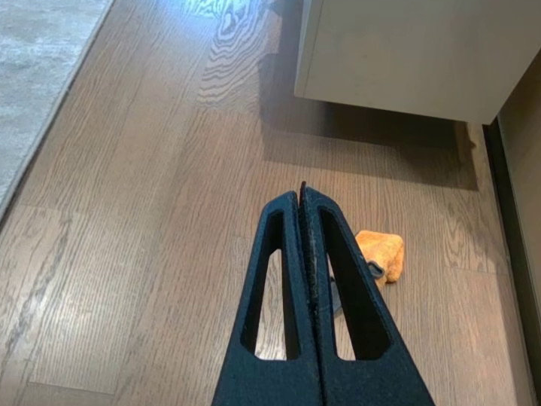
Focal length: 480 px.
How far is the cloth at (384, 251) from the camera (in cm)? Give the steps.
Physical span ≈ 9.5 cm
Opposite edges: (375, 231), (398, 280)
Span in pixels = √((398 − 375)² + (280 − 231)²) = 54 px
Depth = focal length × physical span ÷ span in pixels = 480 × 9.5 ÷ 54 = 84.4 cm
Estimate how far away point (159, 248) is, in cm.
82.8
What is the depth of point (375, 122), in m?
1.05
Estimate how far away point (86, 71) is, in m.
1.05
